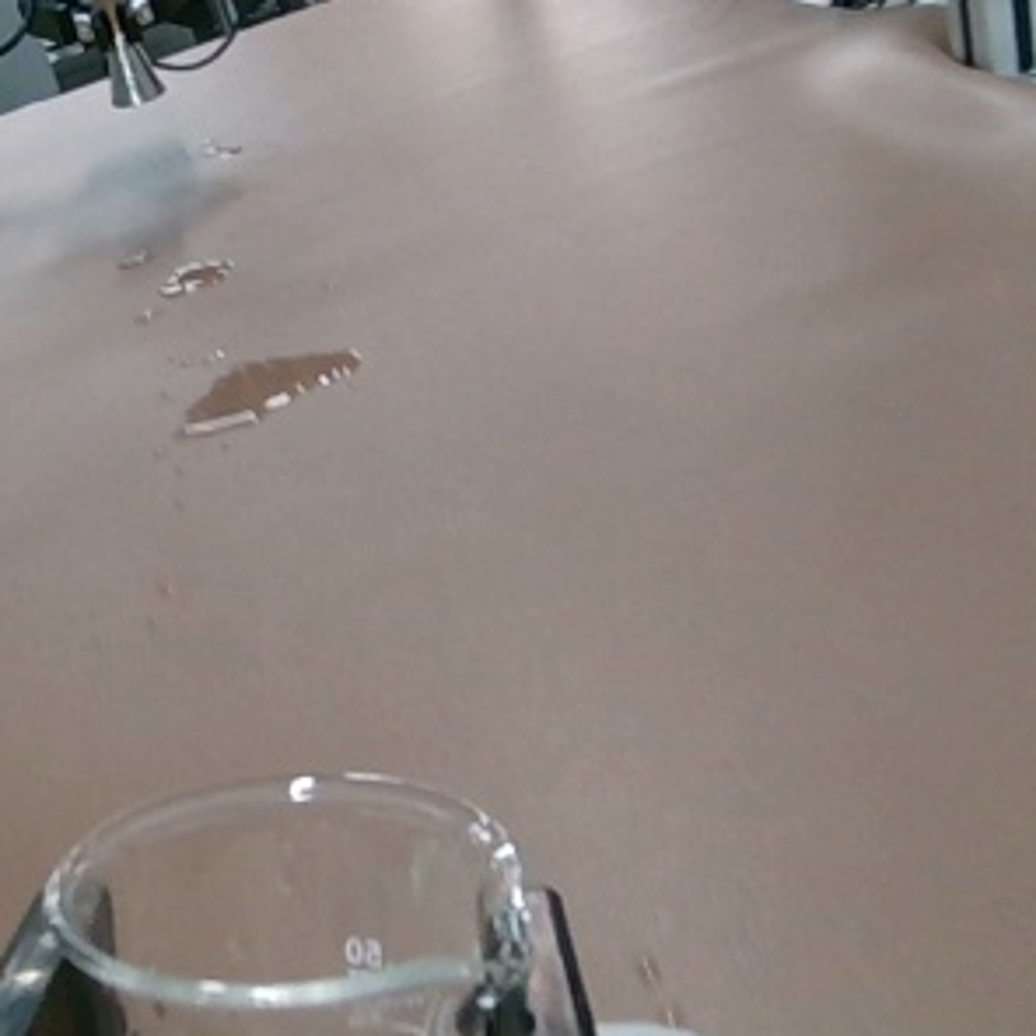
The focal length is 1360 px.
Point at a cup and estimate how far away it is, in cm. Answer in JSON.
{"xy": [299, 950], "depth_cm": 16.1}
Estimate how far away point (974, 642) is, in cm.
34.4
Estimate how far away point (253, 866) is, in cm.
16.1
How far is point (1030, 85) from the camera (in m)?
0.671
